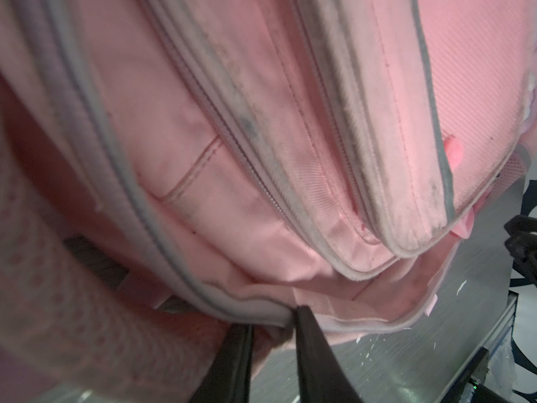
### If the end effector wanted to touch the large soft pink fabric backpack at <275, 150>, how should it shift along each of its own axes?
Right: 2 mm, up: 65 mm and forward: 16 mm.

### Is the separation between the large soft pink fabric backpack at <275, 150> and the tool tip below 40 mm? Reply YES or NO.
NO.

